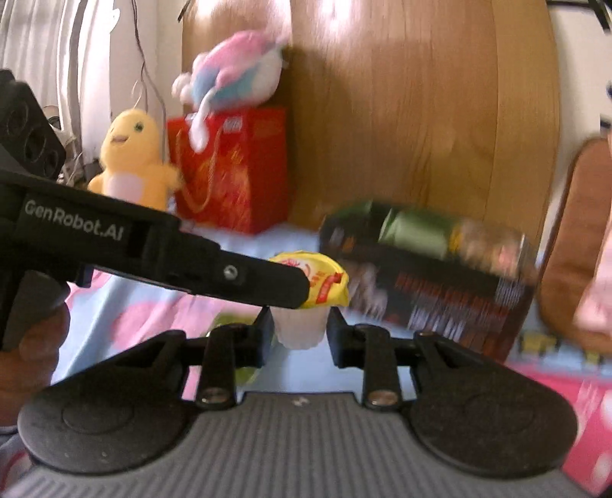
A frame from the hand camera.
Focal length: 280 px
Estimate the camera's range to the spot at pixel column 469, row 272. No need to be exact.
197 millimetres
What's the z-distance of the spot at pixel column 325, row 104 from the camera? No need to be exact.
414 millimetres
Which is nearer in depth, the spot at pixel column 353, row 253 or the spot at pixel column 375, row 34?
the spot at pixel column 353, row 253
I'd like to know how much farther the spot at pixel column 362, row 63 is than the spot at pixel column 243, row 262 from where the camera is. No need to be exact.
257 millimetres
